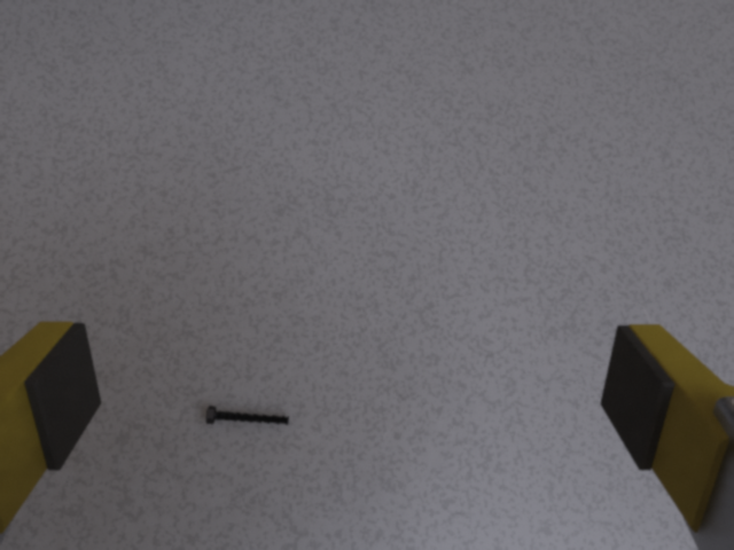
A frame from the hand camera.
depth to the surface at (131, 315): 10 in
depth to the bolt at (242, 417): 10 in
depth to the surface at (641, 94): 13 in
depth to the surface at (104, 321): 10 in
